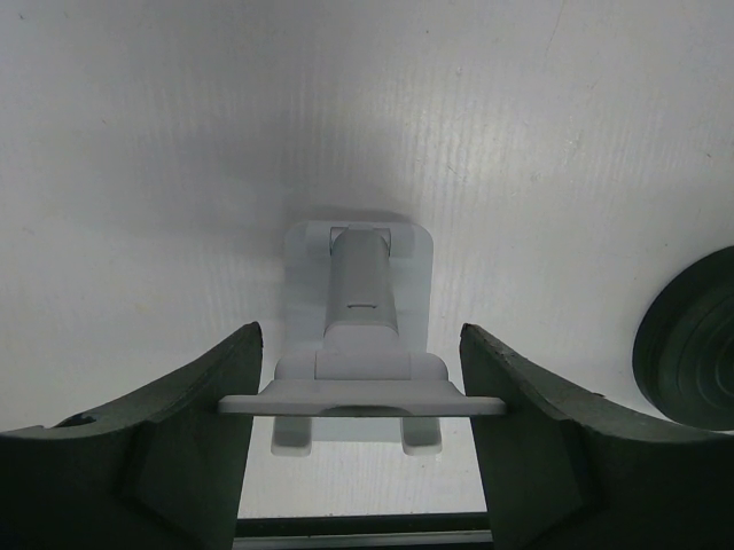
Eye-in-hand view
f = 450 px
Range to the surface at x=457, y=189 in millimeters? No need to be exact. Digits only. 206
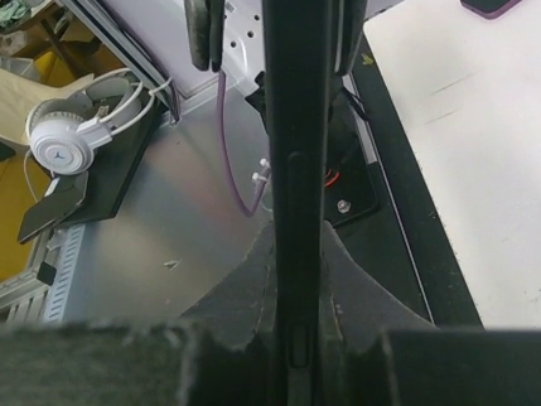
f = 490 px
Range to the surface at x=414, y=359 in millimeters? No need to be exact. Digits only. 32
